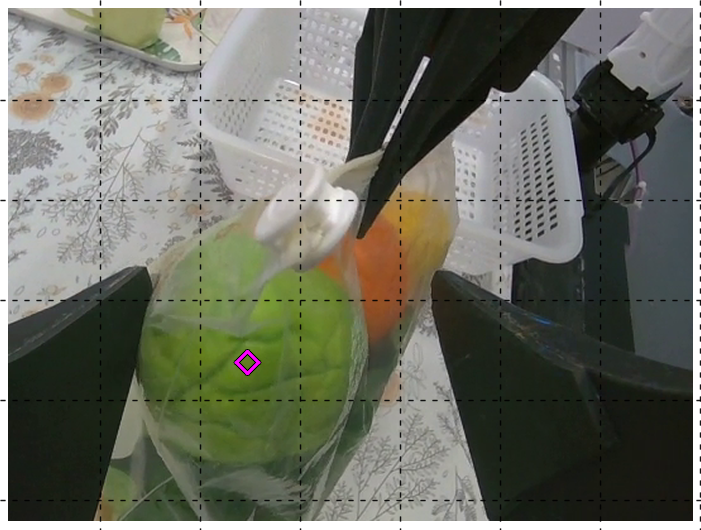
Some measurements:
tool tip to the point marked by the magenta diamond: 1.6 inches
